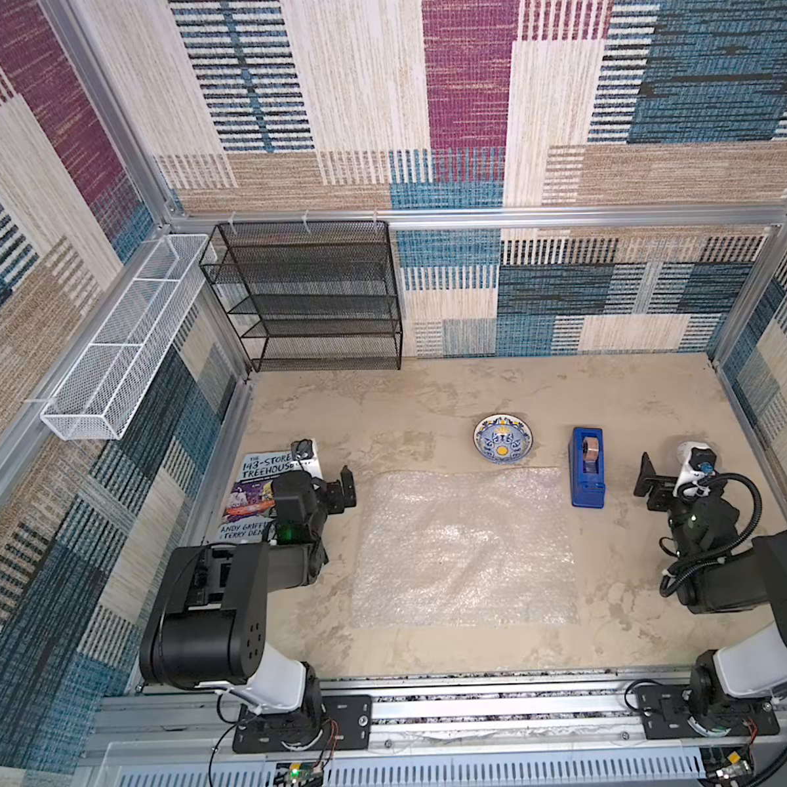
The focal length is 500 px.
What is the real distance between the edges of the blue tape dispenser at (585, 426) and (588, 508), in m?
0.160
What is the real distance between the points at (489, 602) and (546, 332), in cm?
65.7
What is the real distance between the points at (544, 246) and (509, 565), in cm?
64.3
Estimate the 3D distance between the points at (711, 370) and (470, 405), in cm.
60.3
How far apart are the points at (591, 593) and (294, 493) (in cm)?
53.2
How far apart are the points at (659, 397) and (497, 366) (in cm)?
38.7
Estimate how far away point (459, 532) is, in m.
0.938
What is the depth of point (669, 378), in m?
1.198
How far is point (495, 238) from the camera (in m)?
1.020
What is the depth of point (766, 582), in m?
0.526
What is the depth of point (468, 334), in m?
1.221
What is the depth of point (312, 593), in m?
0.880
